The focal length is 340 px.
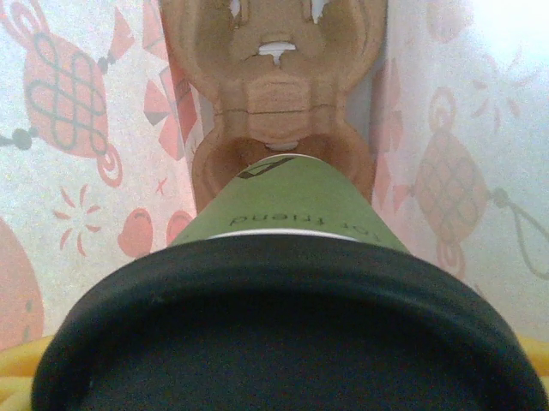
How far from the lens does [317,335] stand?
0.175 feet

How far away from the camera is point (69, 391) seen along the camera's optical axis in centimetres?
6.1

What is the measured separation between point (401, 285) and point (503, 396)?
30 millimetres

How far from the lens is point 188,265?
5.5 centimetres

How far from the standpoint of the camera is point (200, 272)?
53 mm

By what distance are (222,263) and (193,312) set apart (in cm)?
1.0

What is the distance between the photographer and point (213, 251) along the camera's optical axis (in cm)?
5.7

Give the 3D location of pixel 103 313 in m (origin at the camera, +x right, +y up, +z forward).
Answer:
(-0.029, -0.018, 0.056)

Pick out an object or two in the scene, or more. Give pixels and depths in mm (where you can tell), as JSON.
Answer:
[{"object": "takeout coffee", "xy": [292, 201]}, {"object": "black lid", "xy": [282, 334], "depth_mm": 53}, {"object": "cardboard carrier", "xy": [274, 95]}]

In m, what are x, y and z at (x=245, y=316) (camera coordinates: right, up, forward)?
(-0.005, -0.018, 0.055)

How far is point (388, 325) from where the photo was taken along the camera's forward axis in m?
0.055

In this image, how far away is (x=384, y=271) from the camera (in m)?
0.054

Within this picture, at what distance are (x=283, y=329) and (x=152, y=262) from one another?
2.5cm

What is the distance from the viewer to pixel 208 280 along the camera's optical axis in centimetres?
5.3
